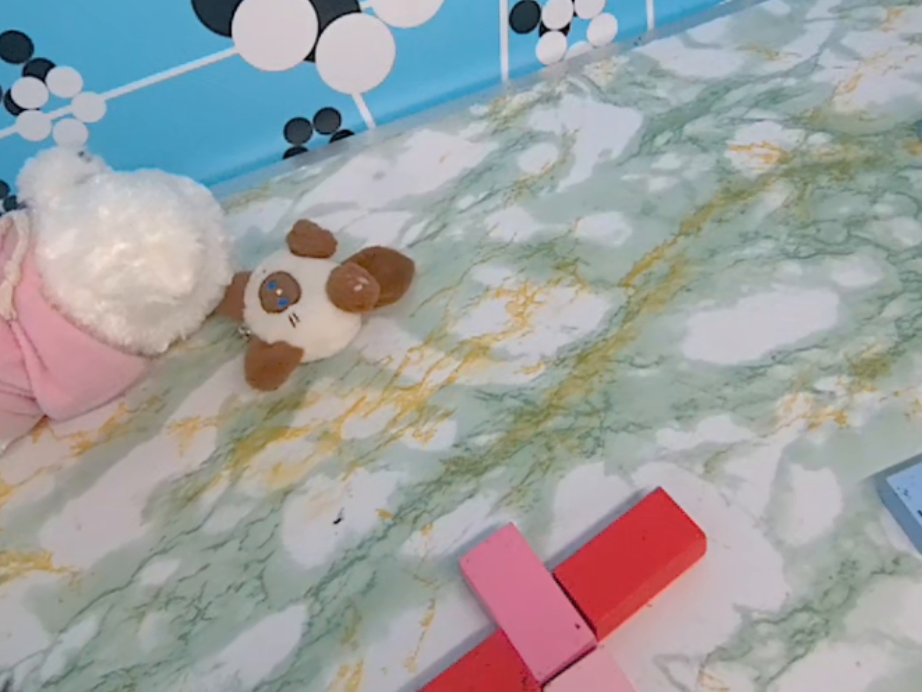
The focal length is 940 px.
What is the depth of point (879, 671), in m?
0.364
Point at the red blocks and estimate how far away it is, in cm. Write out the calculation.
Pixel: (631, 564)
Edges: (576, 605), (688, 516)
Size in the image = sqrt((688 - 576)^2 + (605 - 516)^2) = 143 px
Real size: about 6.0 cm
Depth = focal length * real size / size in the image = 940 * 6.0 / 143 = 39.4 cm
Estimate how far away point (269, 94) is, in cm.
64.5
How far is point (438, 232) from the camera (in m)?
0.570
